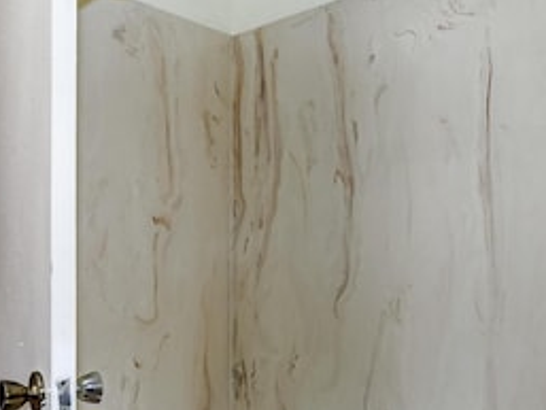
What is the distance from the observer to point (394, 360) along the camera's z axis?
5.29ft

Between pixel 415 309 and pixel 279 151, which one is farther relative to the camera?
pixel 279 151

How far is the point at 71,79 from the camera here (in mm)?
908

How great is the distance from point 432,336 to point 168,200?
81 centimetres

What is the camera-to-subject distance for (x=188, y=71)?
1870 millimetres

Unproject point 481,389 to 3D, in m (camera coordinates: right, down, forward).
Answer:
(0.48, 0.43, 1.46)

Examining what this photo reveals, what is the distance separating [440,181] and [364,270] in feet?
1.02

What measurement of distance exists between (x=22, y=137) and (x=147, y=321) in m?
0.85

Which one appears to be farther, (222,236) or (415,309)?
(222,236)

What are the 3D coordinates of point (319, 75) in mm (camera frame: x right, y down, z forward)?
(125, -364, 1805)

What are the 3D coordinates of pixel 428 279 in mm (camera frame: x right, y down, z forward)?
(378, 189, 1565)

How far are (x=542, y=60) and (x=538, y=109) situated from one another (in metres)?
0.10

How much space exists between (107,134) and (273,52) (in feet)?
1.92

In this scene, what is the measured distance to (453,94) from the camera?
1555mm

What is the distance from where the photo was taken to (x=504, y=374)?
1.43 m

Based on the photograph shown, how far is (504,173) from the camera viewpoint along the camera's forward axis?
1.47 m

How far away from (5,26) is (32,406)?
0.68m

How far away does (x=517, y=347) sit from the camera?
1.42 meters

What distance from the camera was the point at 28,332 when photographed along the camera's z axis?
3.06 feet

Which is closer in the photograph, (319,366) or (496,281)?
(496,281)

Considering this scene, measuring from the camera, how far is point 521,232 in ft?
4.71
